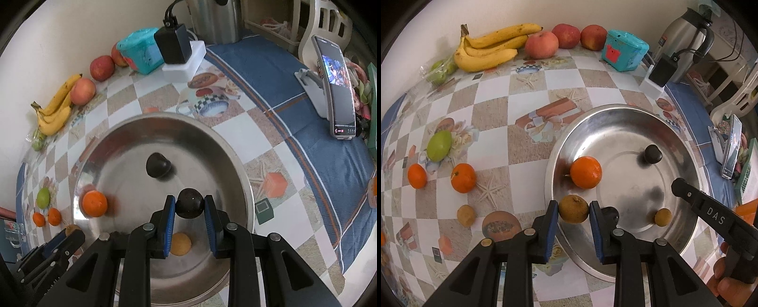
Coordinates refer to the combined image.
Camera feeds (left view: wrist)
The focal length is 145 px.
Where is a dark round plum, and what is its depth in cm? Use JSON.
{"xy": [190, 206], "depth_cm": 11.5}
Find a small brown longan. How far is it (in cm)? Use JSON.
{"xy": [180, 244], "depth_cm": 12.6}
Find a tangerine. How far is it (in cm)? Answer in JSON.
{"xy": [94, 204], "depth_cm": 15.5}
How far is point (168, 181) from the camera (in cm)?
17.2
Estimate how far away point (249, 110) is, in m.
0.178
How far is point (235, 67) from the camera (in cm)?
21.3
